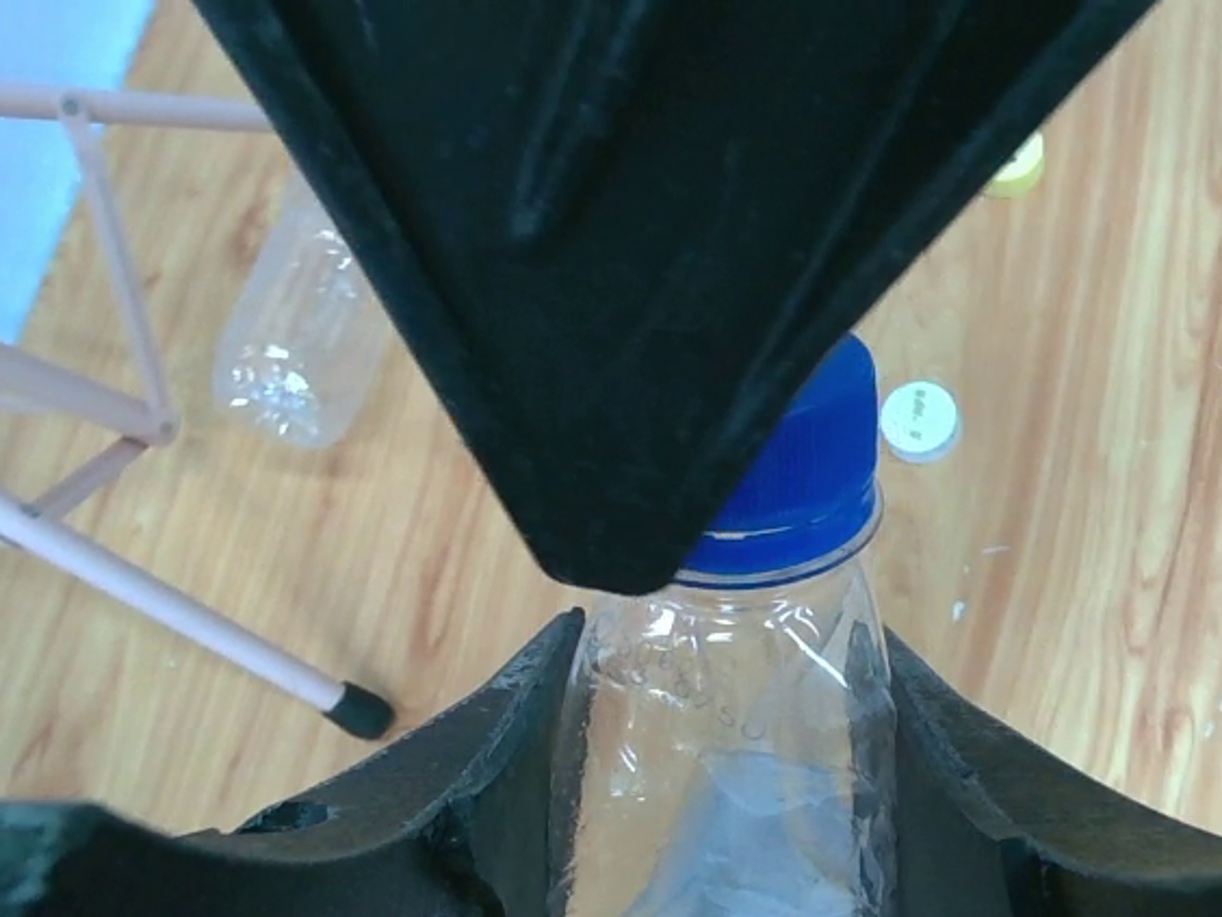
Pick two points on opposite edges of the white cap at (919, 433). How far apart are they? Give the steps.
True size ≈ 3.1 cm
Opposite edges: (919, 382), (919, 462)
Size in the image = 462 − 382 = 80 px
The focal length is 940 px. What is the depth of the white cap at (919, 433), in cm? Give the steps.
Depth = focal length × true size ÷ size in the image = 940 × 3.1 ÷ 80 = 36.4 cm
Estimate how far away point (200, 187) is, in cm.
53.4
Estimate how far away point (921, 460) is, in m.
0.36
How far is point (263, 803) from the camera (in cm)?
42.4
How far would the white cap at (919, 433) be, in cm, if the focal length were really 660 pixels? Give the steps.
Depth = focal length × true size ÷ size in the image = 660 × 3.1 ÷ 80 = 25.6 cm
